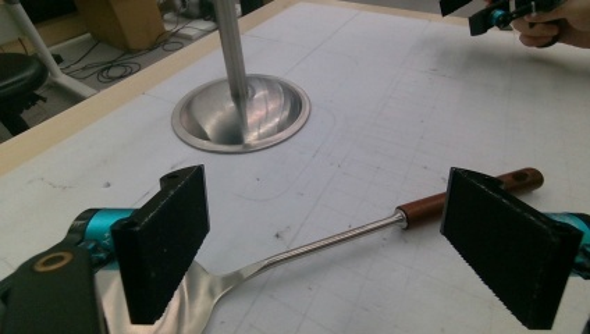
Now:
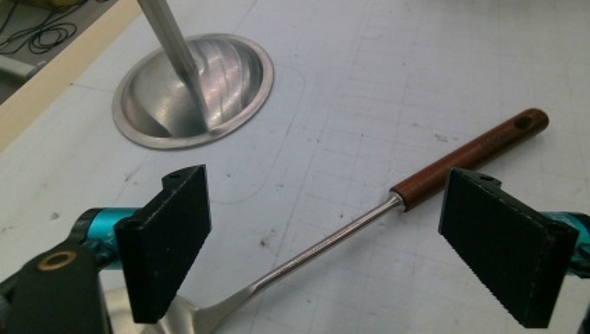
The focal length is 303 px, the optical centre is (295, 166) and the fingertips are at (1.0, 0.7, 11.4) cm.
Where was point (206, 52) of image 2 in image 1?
[256, 86]
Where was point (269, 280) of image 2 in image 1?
[277, 260]
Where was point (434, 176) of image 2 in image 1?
[436, 203]
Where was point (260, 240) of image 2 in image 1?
[276, 232]
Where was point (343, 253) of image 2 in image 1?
[346, 255]
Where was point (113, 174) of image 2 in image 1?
[161, 162]
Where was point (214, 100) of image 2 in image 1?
[254, 122]
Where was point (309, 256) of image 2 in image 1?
[317, 248]
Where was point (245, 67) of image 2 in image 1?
[287, 102]
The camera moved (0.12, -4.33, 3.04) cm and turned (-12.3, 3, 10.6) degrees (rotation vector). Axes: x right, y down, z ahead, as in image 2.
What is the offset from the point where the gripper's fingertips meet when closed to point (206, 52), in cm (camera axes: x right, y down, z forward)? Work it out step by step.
Match in image 1: (256, 86)
Lens distortion: small
Corrected for the turn = (256, 86) rotated by (12.3, -3, -10.6) degrees = (214, 21)
Shift in y = 21 - 52 = -31 px
Pixels from centre = 21 - 166 = -145 px
Depth = (focal length * move down - pixels from centre * move ahead) / shift = (303 * (-4.33) - (-145) * 3.04) / (-31) = (-1311.99 - (-440.8)) / (-31) = -871.19 / (-31) = 28.1 cm
Right of the camera: about -8.2 cm
Down from the camera: about -10.7 cm
Offset = (right, down, depth) - fingertips = (-8.2, -10.7, 28.1) - (1.0, 0.7, 11.4) = (-9.2, -11.4, 16.7) cm
Would closing now pinch that exact spot? no
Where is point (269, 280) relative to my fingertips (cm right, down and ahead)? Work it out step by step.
Match in image 1: (277, 260)
Lens distortion: small
Corrected for the turn = (277, 260) rotated by (12.3, -3, -10.6) degrees = (273, 196)
Shift in y = 196 - 280 = -84 px
Pixels from centre = 196 - 166 = 30 px
Depth = (focal length * move down - pixels from centre * move ahead) / shift = (303 * (-4.33) - 30 * 3.04) / (-84) = (-1311.99 - 91.2) / (-84) = -1403.19 / (-84) = 16.7 cm
Right of the camera = (x - centre x) * depth / focal length = (269 - 295) * 16.7 / 303 = -1.4 cm
Down from the camera = (y - centre y) * depth / focal length = (280 - 166) * 16.7 / 303 = 6.3 cm
Offset = (right, down, depth) - fingertips = (-1.4, 6.3, 16.7) - (1.0, 0.7, 11.4) = (-2.4, 5.6, 5.3) cm
Would closing now pinch that exact spot? no
